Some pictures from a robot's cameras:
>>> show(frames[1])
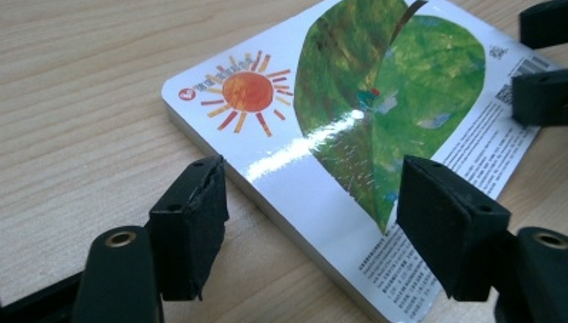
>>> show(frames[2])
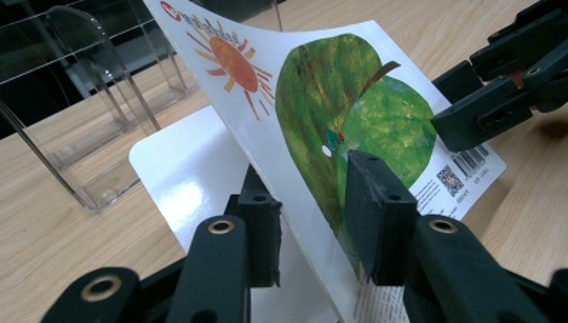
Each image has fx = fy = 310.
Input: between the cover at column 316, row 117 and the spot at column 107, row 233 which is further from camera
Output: The spot at column 107, row 233
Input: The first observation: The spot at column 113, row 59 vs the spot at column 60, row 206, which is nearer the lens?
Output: The spot at column 60, row 206
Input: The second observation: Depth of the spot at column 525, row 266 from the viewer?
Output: ~16 centimeters
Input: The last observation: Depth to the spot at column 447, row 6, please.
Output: ~44 centimeters
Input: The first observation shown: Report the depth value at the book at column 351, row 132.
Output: ~13 centimeters
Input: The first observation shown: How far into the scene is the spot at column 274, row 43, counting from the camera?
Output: ~15 centimeters
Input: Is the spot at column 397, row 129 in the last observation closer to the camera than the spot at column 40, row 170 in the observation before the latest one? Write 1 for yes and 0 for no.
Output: 0
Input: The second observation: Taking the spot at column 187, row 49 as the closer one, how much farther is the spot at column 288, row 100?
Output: ~3 centimeters
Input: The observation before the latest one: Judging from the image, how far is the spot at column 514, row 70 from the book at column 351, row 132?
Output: ~11 centimeters
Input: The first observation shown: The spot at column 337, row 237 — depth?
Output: ~11 centimeters
